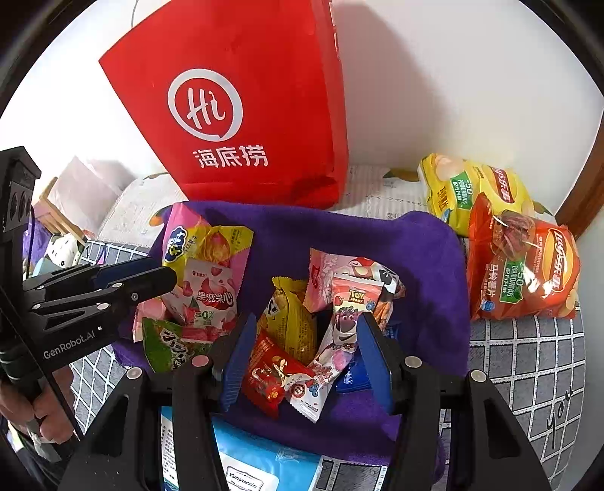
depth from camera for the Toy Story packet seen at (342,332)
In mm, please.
149 mm

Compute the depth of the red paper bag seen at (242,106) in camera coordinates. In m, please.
0.161 m

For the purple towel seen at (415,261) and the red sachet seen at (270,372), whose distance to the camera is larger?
the purple towel

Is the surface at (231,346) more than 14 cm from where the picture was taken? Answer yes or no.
no

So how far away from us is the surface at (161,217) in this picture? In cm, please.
33.0 cm

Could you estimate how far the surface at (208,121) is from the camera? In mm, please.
179 mm

